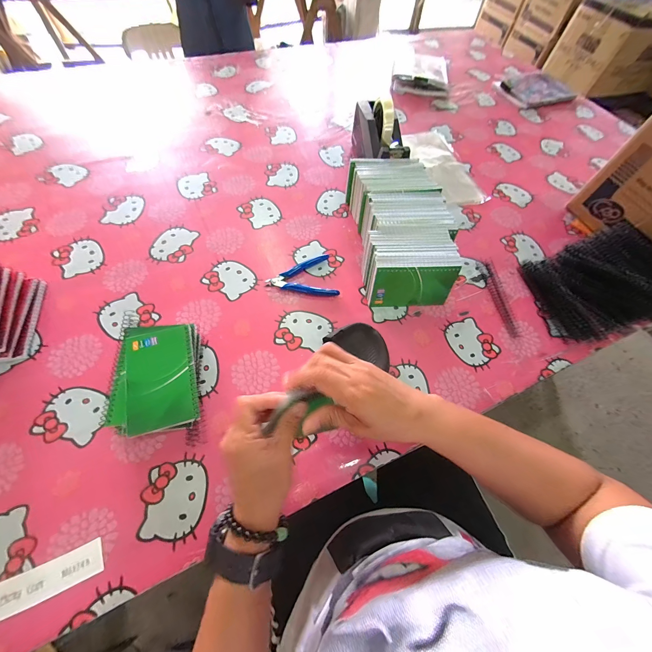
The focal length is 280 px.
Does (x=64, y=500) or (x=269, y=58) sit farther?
(x=269, y=58)

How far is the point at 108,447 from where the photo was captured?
0.345 meters

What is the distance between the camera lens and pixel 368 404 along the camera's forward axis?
229 mm

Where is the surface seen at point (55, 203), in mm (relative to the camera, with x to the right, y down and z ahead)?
(-513, -233, 527)

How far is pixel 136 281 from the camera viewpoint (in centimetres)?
45.8

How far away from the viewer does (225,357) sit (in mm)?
408

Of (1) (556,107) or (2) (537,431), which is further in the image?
(2) (537,431)

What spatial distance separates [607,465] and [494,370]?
1.227 m

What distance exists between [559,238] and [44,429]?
912 mm

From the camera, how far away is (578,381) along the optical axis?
132.7 cm

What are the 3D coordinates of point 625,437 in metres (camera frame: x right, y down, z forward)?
(1.329, 0.495, 1.230)

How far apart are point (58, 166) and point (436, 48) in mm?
1257

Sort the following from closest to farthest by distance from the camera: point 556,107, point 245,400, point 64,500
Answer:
point 245,400, point 64,500, point 556,107

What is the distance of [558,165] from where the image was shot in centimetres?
69.1

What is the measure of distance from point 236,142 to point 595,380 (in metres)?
1.791

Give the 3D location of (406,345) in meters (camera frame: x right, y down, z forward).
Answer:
(0.126, 0.031, 0.435)

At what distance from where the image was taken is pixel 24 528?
305mm

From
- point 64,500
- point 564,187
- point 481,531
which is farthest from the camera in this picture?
point 564,187

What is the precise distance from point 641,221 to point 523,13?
2.038 metres

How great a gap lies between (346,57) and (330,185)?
0.716m

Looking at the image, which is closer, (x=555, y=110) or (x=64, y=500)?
(x=64, y=500)

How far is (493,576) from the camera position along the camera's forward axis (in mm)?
208

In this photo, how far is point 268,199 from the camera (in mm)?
566
